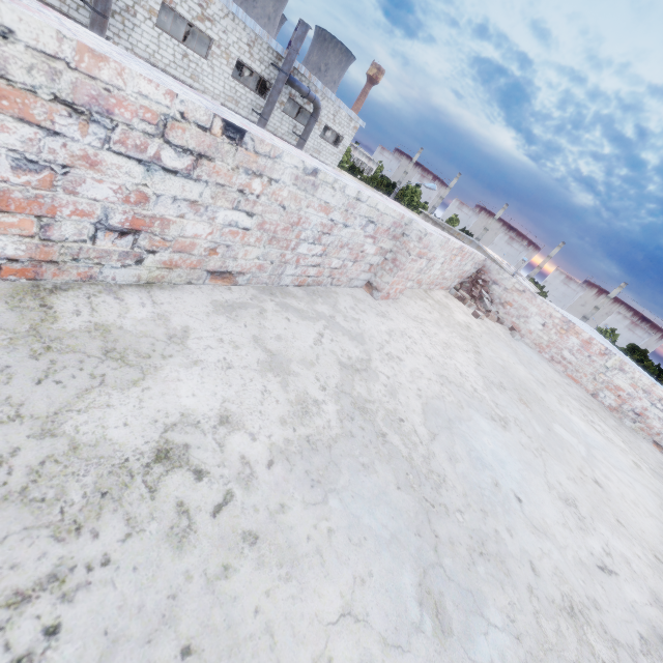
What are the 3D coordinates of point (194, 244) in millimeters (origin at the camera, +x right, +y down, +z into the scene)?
(-655, -413, 1583)

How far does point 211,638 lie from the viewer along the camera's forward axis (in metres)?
0.75

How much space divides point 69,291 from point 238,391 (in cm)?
75

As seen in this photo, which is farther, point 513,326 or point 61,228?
point 513,326

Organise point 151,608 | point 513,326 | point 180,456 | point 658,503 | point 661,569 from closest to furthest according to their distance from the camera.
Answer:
1. point 151,608
2. point 180,456
3. point 661,569
4. point 658,503
5. point 513,326

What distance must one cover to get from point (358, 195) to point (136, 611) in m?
2.19

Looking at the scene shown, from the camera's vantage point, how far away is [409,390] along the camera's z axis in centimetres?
223

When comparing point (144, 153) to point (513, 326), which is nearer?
point (144, 153)

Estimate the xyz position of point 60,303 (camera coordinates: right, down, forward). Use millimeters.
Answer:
(-990, -104, 1211)

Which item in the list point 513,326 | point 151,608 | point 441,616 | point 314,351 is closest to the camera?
point 151,608

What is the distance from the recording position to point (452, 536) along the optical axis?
1.41 meters

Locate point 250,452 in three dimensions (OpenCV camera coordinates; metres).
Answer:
(-0.29, 0.43, 1.18)

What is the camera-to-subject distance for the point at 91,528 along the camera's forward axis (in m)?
0.78

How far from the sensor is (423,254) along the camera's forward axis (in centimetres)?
325

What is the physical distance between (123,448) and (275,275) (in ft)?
4.73

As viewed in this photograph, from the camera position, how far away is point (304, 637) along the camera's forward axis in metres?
0.85

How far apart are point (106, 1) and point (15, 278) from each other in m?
19.6

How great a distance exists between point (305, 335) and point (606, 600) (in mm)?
2071

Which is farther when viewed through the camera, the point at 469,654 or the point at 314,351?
the point at 314,351

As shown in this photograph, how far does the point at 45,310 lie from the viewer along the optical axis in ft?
3.78

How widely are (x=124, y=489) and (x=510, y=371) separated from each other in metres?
4.26

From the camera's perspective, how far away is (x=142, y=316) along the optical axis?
1.39 meters

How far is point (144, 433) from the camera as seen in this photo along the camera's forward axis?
1.02 meters
